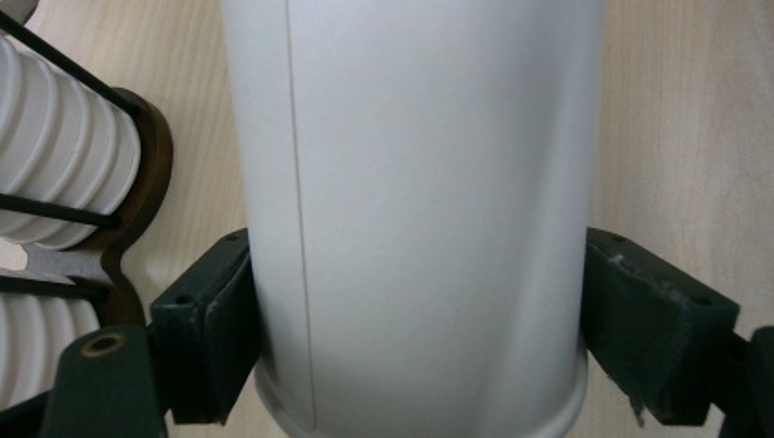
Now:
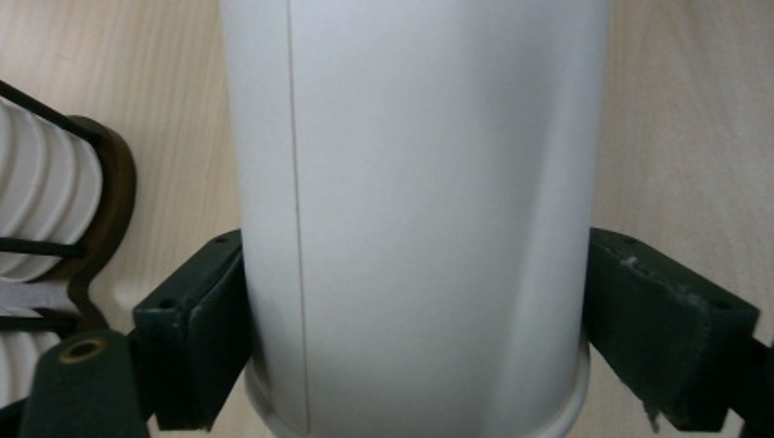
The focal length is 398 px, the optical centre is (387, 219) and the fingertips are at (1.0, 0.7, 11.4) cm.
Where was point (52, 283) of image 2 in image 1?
[86, 253]
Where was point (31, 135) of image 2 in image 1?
[76, 103]
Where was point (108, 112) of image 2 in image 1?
[148, 85]
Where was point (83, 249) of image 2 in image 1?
[118, 220]
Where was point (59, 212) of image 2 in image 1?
[98, 181]
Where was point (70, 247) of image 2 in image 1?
[106, 217]
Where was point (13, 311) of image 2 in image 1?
[48, 277]
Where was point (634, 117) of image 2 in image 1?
[700, 114]
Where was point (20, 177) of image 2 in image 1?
[64, 143]
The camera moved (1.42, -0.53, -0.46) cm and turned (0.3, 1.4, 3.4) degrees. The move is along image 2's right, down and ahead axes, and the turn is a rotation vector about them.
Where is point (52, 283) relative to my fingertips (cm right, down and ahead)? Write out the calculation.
Match in image 1: (86, 253)
Lens distortion: small
With the camera's turn undone = (86, 253) rotated by (-0.3, -1.4, -3.4) degrees = (73, 274)
Disparity in x = 73 - 52 = 21 px
Pixels from centre = 73 - 387 = -314 px
Depth = (focal length · move right - pixels from centre · move ahead) / disparity = (398 · 1.42 - (-314) · (-0.46)) / 21 = (565.16 - 144.44) / 21 = 420.72 / 21 = 20.0 cm
Right of the camera ≈ -17.1 cm
Down from the camera ≈ 3.3 cm
Offset = (right, down, depth) - fingertips = (-17.1, 3.3, 20.0) - (1.0, 0.7, 11.4) = (-18.1, 2.6, 8.6) cm
Would closing now pinch that exact spot? no
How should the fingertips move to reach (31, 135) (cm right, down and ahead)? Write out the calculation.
Match in image 1: (76, 103)
Lens distortion: small
With the camera's turn undone = (76, 103) rotated by (-0.3, -1.4, -3.4) degrees = (54, 122)
Disparity in x = 54 - 31 = 23 px
Pixels from centre = 54 - 387 = -333 px
Depth = (focal length · move right - pixels from centre · move ahead) / disparity = (398 · 1.42 - (-333) · (-0.46)) / 23 = (565.16 - 153.18) / 23 = 411.98 / 23 = 17.9 cm
Right of the camera ≈ -16.2 cm
Down from the camera ≈ -3.8 cm
Offset = (right, down, depth) - fingertips = (-16.2, -3.8, 17.9) - (1.0, 0.7, 11.4) = (-17.2, -4.5, 6.5) cm
Would closing now pinch that exact spot? no
